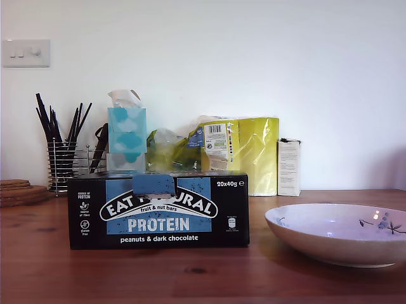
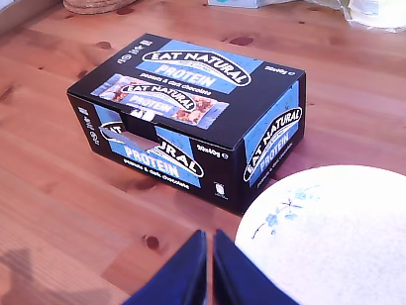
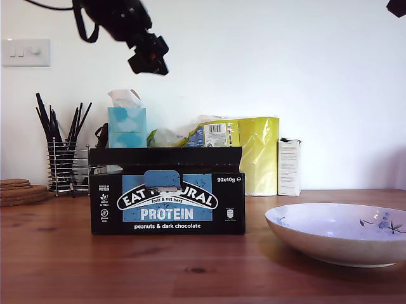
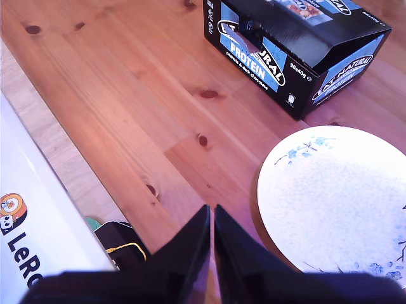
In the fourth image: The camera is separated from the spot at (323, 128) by 360 mm.
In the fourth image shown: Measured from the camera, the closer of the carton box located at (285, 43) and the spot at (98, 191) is the carton box located at (285, 43).
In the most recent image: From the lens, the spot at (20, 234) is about 330 mm away.
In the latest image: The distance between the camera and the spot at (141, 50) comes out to 492 mm.
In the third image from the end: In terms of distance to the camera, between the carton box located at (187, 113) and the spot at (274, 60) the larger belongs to the spot at (274, 60).
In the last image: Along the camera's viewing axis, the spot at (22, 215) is 343 mm out.
